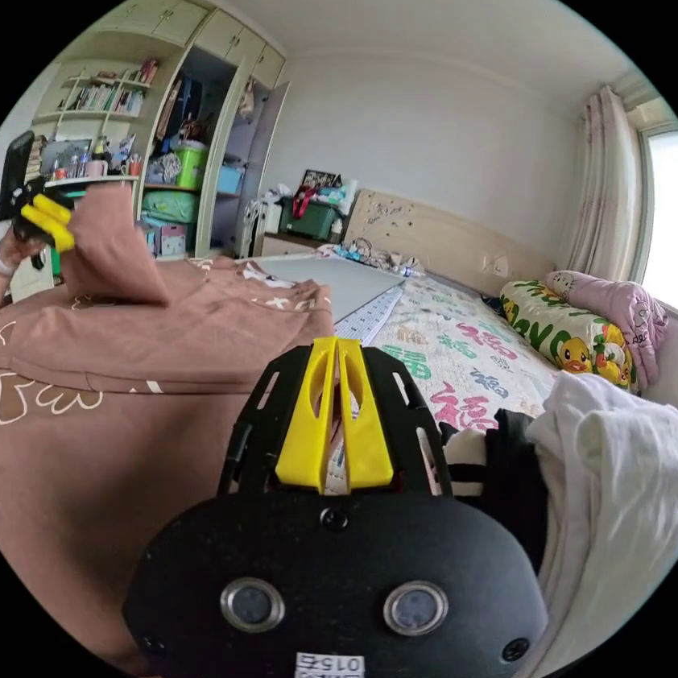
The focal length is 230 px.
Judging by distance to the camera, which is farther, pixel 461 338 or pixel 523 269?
pixel 523 269

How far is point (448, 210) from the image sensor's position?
1742mm

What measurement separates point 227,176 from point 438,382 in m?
2.773

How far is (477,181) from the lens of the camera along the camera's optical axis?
5.125 feet

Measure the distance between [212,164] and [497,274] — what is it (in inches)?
113.23

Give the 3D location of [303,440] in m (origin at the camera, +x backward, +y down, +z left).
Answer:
(-0.068, 0.032, 0.011)

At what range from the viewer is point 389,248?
1.927 meters

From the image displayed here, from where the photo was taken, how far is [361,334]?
427 millimetres

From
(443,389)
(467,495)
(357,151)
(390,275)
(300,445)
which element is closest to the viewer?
(300,445)

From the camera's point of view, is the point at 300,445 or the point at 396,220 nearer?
the point at 300,445

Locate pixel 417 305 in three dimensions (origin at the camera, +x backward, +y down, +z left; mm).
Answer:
(-826, -127, -298)

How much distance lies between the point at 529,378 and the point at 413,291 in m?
0.690

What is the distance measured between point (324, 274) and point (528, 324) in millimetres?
1017

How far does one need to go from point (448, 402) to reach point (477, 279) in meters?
1.992

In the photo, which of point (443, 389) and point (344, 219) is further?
point (344, 219)

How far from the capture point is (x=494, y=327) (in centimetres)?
87.8

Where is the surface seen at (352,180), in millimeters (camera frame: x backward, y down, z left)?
(-1838, -1485, -125)

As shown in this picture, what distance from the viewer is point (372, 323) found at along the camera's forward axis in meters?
0.496

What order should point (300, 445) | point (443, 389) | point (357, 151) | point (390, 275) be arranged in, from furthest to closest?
point (357, 151), point (390, 275), point (443, 389), point (300, 445)

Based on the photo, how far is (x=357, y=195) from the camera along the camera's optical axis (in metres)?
1.894

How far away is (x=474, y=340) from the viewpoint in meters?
0.607

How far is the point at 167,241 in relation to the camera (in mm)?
1703

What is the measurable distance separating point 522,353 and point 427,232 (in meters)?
1.551
